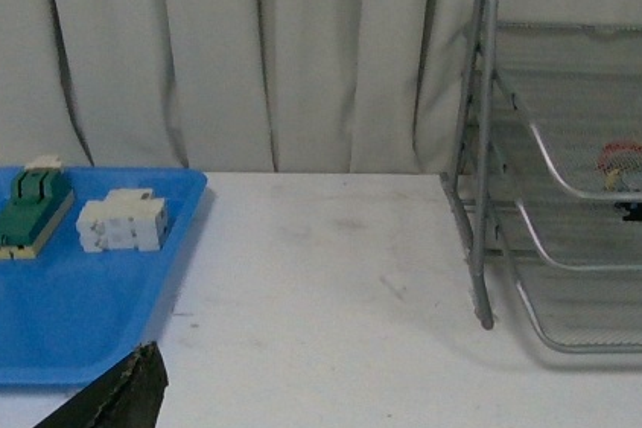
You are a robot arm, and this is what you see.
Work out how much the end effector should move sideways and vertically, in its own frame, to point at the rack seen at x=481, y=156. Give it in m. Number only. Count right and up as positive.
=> 0.107, -0.136
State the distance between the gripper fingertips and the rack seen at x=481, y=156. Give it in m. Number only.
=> 0.430
